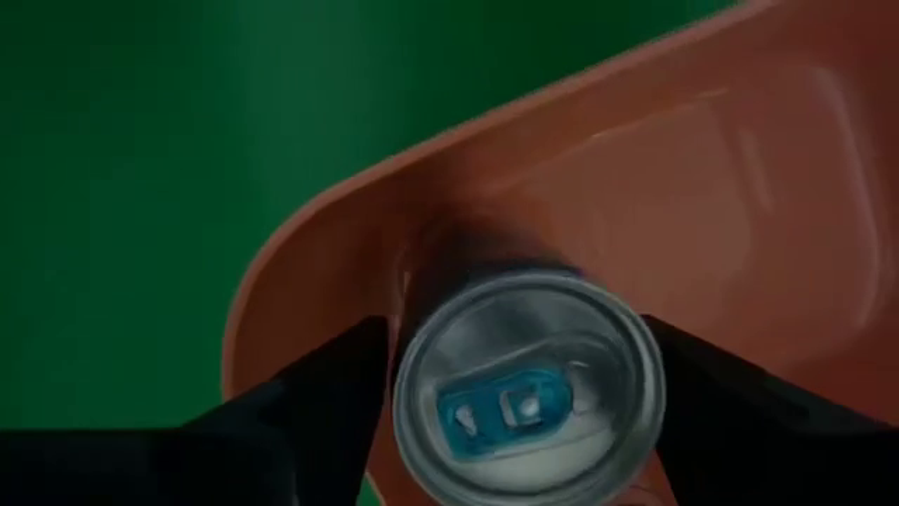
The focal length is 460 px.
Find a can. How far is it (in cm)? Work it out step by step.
Position in the image: (528, 378)
Edges: (395, 361), (662, 372)
Size in the image = sqrt((662 - 395)^2 + (372 - 361)^2) = 267 px
Physical size: about 5.2 cm
Depth = focal length * physical size / size in the image = 460 * 5.2 / 267 = 9.0 cm
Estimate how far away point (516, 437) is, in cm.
9.1
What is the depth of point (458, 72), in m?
0.21
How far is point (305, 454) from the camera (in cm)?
6.3
